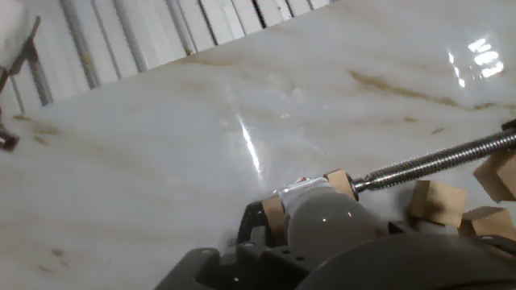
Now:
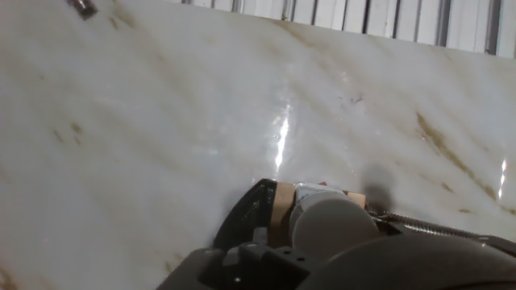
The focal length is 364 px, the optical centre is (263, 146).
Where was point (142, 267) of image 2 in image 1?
out of view
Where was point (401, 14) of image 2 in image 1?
out of view
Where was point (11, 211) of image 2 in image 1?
out of view
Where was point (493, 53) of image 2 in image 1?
out of view
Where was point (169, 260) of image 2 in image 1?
out of view
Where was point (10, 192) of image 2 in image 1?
out of view
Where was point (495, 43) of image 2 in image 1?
out of view
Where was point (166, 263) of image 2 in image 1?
out of view
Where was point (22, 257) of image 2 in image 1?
out of view
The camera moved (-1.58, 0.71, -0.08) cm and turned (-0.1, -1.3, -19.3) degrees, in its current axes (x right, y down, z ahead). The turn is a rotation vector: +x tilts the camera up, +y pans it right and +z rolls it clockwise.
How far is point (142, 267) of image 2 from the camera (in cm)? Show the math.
Same point in image 1: out of view, so can't triangulate
Depth ≈ 30.4 cm
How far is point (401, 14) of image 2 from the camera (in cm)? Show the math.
Same point in image 1: out of view, so can't triangulate
Depth ≈ 32.6 cm
